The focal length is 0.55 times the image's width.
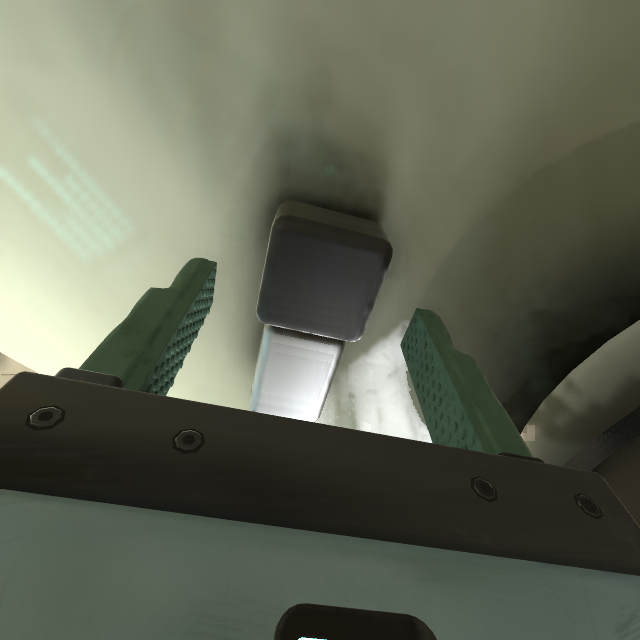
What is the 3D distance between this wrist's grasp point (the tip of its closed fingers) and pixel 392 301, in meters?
0.058

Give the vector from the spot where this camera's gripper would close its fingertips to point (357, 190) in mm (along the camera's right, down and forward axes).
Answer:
(19, -52, 12)

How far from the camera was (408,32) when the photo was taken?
0.445 ft

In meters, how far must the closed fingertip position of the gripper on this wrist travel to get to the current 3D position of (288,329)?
0.023

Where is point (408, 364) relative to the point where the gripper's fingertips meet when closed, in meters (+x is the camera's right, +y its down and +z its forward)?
(0.038, 0.024, -0.004)

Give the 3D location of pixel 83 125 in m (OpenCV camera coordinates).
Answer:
(-0.097, -0.080, 0.151)

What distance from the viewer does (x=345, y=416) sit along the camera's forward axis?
9.30 inches

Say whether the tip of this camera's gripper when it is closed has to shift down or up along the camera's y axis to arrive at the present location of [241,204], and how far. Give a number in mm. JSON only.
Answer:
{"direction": "up", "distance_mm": 47}

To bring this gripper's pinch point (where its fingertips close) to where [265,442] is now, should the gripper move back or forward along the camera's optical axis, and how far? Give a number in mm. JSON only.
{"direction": "back", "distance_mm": 92}

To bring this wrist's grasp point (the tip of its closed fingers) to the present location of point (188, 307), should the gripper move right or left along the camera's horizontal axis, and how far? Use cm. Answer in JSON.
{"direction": "left", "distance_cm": 3.8}

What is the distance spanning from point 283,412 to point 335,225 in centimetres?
10.2

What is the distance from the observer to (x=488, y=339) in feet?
0.676

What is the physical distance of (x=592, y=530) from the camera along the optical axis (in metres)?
0.062

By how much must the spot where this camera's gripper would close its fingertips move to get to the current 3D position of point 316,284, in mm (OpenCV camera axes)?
(1, -9, -3)

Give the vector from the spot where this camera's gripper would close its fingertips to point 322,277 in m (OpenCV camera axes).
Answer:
(0.003, -0.011, -0.005)

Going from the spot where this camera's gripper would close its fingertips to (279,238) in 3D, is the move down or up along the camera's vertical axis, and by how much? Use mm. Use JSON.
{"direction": "up", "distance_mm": 25}

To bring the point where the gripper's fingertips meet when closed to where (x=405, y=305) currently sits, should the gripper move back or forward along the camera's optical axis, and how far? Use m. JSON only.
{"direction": "forward", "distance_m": 0.042}

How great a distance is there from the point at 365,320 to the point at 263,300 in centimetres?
4.5

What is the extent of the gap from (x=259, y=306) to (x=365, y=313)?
4.6 cm

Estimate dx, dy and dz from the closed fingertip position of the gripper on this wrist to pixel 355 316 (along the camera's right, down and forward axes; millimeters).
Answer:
(17, 4, 5)
